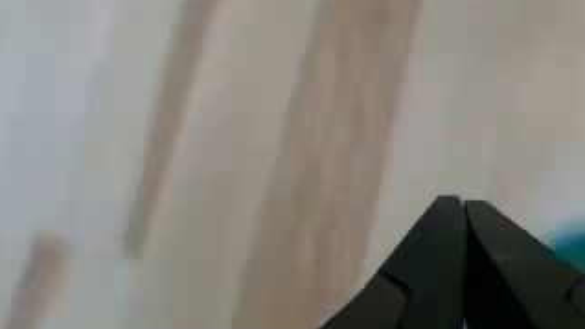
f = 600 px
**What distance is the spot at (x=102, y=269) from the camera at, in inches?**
About 10.3 inches from the camera.

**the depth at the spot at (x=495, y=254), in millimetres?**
Approximately 76 millimetres.

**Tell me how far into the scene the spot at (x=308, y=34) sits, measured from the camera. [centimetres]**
Maybe 26.0 centimetres.

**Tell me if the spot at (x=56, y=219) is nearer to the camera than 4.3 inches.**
no

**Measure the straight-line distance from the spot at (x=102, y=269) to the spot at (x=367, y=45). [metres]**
About 0.141 metres.

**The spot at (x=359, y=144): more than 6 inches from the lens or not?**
yes

